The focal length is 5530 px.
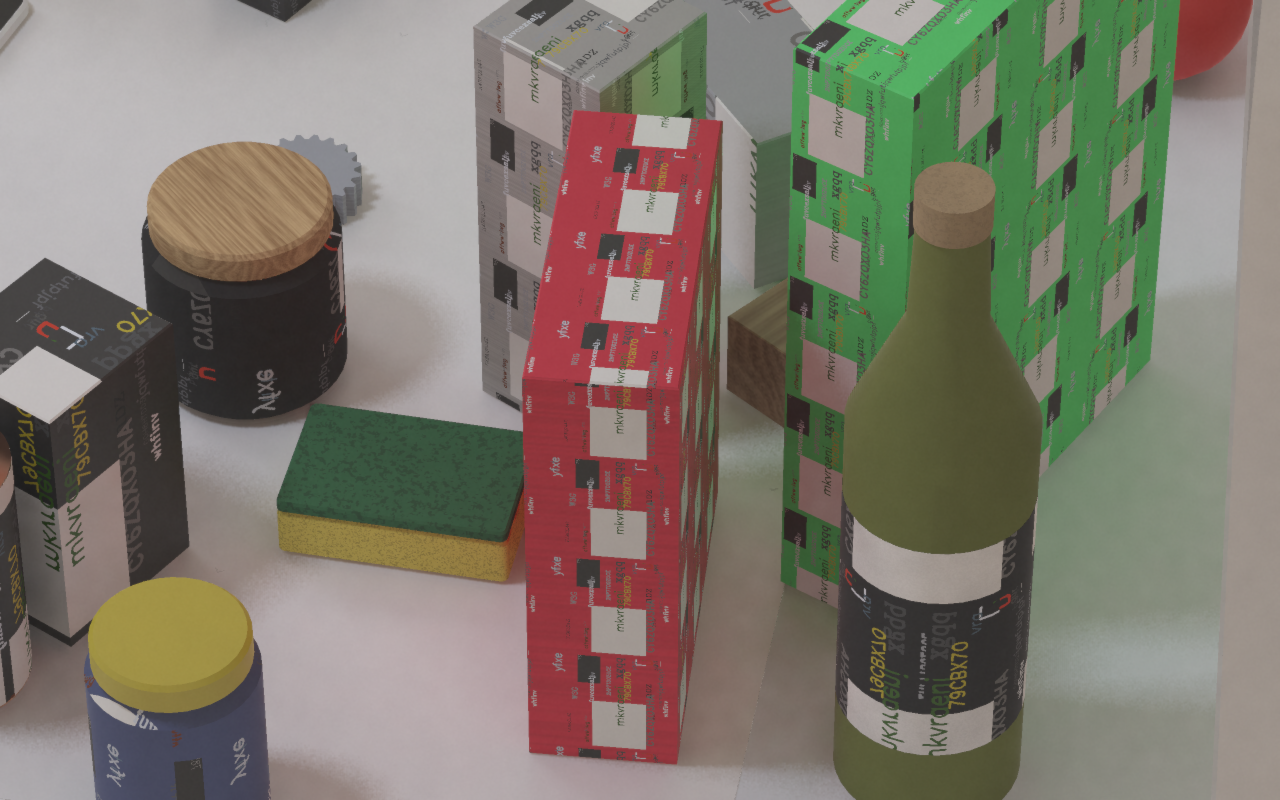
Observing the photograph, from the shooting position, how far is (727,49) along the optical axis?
245.1 cm

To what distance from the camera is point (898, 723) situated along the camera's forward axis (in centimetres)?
218.1

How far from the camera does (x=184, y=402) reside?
7.847ft

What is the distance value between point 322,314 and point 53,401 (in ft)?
0.615

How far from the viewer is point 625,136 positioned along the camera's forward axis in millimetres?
2214

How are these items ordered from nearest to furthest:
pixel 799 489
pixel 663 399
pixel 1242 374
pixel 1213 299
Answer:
pixel 663 399, pixel 799 489, pixel 1213 299, pixel 1242 374

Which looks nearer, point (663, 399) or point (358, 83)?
point (663, 399)

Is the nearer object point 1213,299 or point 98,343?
point 98,343

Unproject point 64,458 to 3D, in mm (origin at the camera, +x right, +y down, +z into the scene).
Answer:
(-232, 24, 2225)

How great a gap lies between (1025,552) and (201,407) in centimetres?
42.2

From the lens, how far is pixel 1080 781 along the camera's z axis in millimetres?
2234

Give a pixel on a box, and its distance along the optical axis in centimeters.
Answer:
(89, 443), 223.6 centimeters

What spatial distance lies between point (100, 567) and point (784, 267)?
360 mm

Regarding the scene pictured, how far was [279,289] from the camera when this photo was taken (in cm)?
234.3

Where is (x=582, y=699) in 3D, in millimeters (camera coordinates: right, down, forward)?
(-23, 120, 2220)

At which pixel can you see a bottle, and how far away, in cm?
[938, 526], 210.6 cm

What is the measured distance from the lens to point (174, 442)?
7.512 ft

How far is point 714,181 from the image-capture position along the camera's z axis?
2202 mm

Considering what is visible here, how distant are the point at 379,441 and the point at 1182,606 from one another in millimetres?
345
